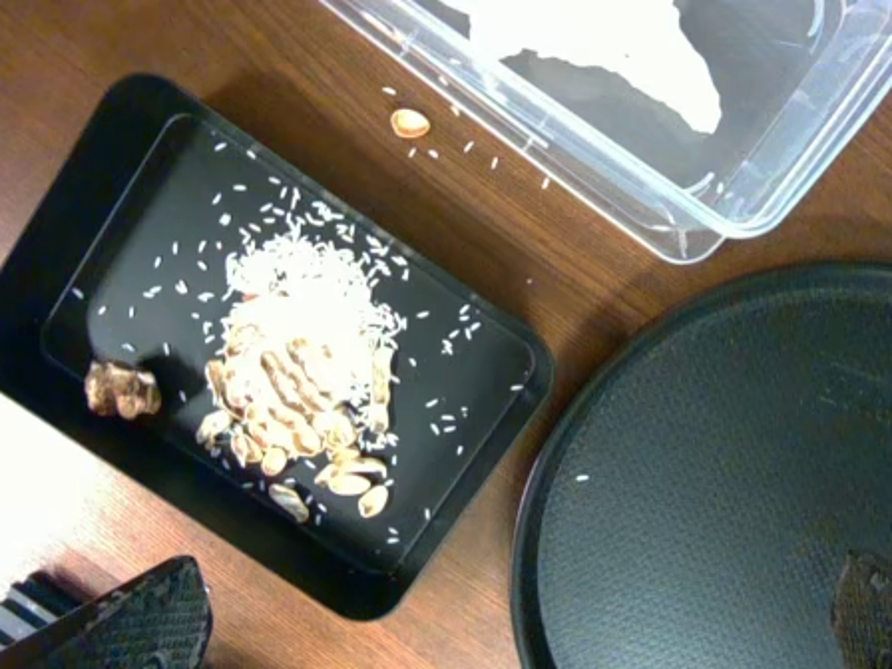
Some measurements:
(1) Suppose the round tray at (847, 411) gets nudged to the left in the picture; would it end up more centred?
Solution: yes
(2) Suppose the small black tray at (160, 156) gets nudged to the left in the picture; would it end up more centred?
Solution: no
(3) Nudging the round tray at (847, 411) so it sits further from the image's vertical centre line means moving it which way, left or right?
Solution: right
